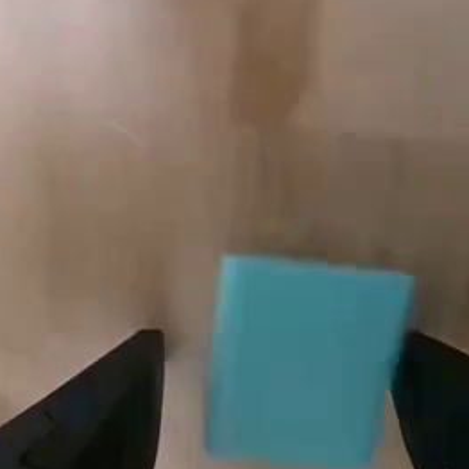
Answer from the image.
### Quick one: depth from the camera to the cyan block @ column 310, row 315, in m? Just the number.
0.096

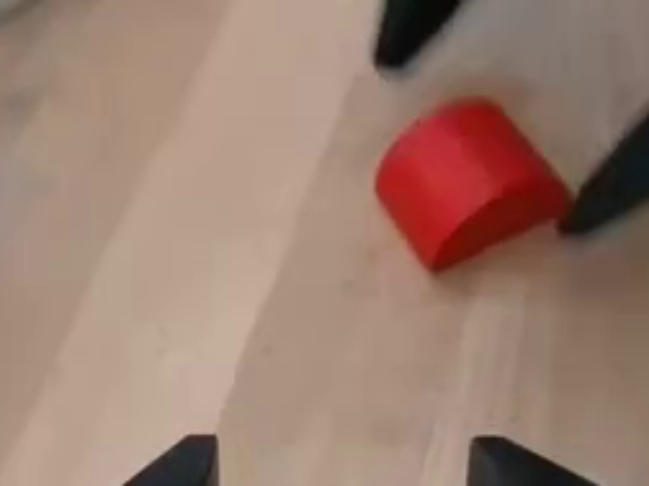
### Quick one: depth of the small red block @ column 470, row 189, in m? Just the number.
0.187

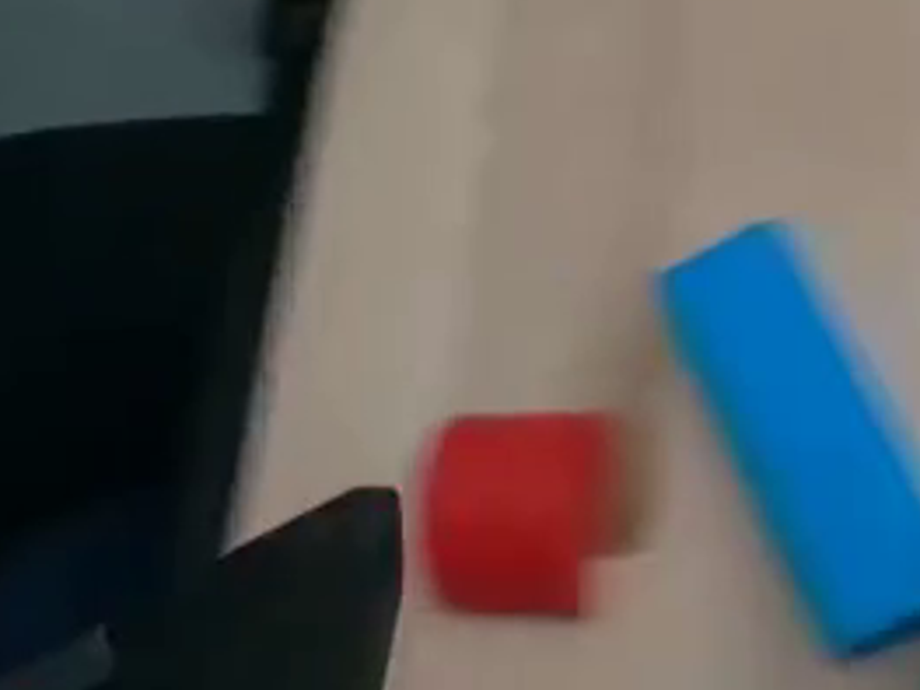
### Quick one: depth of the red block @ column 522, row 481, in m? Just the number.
0.196

